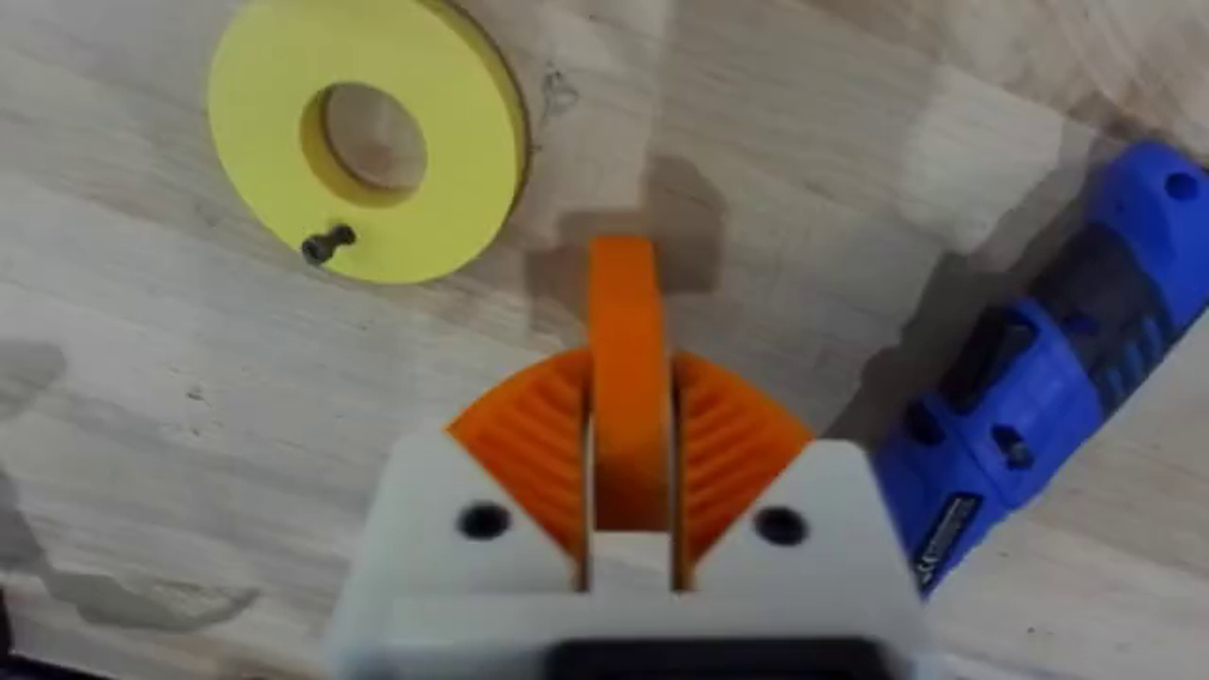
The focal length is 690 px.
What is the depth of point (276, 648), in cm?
36.9
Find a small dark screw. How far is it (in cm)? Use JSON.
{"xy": [322, 246], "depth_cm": 20.1}
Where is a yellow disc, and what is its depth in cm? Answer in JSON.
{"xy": [305, 46], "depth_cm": 18.3}
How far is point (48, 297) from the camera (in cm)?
25.2
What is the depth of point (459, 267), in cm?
23.5
